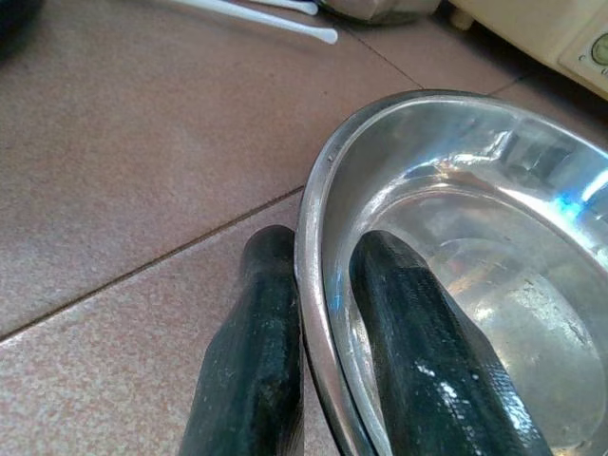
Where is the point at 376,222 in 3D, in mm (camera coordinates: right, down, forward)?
(27, -3, 146)

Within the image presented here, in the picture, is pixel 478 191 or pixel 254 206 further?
pixel 478 191

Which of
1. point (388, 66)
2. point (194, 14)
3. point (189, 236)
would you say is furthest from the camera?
point (388, 66)

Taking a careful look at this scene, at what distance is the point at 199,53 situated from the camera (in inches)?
7.06

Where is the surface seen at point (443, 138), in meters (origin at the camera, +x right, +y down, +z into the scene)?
(0.057, -0.038, 0.159)

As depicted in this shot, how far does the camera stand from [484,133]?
0.16 m

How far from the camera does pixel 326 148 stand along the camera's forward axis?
117mm

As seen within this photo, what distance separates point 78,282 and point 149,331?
2.4 centimetres

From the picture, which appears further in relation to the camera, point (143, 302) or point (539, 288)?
point (539, 288)

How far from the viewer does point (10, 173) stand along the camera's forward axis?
11.7cm

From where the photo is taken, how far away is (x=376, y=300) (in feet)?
0.24

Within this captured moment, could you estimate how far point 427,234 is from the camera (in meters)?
0.15

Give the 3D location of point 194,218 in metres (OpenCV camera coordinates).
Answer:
(-0.037, -0.004, 0.126)

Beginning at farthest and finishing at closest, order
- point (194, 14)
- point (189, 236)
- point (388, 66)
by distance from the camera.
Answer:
1. point (388, 66)
2. point (194, 14)
3. point (189, 236)

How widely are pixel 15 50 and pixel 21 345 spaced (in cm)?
11.8

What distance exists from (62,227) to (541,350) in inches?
6.43

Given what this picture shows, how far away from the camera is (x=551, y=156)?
0.17 m

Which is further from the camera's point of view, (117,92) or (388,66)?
(388,66)

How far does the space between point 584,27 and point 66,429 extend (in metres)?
0.32

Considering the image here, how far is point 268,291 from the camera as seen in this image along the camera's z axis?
0.07 metres

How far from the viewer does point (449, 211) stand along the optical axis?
0.16 m

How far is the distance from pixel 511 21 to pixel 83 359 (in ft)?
1.02
